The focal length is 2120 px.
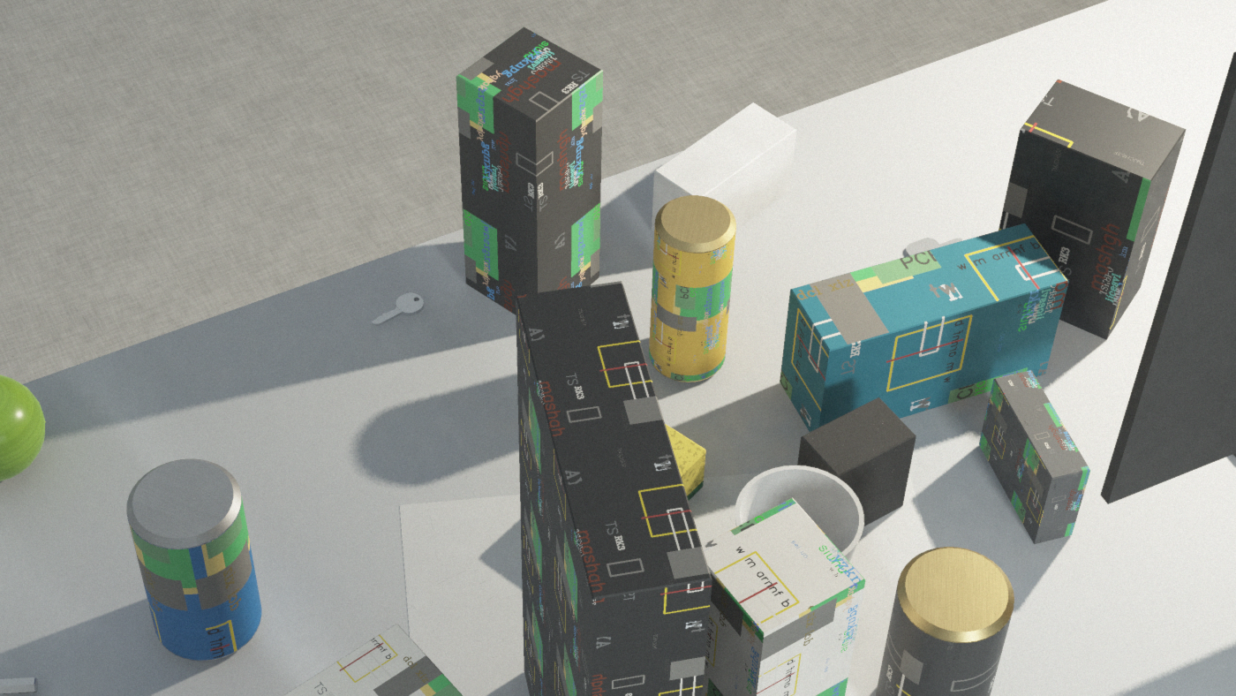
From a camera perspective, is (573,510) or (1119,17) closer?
(573,510)

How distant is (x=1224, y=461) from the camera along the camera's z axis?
1423 mm

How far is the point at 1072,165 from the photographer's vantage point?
55.52 inches

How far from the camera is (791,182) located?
1599 millimetres

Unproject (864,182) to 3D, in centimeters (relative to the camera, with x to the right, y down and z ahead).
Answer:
(18.6, -12.5, 160.0)

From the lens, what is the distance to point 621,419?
3.282 ft

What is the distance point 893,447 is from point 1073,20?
21.97 inches

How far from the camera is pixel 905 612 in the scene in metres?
1.19

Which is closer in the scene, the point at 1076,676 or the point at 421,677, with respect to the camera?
the point at 421,677

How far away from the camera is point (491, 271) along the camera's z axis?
148.7cm

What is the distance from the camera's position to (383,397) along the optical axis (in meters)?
1.45

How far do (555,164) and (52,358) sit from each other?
43.80 inches

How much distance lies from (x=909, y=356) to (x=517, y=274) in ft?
0.91

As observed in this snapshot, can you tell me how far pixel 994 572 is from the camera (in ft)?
3.96

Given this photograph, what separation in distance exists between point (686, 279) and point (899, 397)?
169mm

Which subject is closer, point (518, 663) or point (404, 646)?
point (404, 646)

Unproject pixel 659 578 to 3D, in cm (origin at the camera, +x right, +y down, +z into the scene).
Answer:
(1.8, 10.2, 93.9)
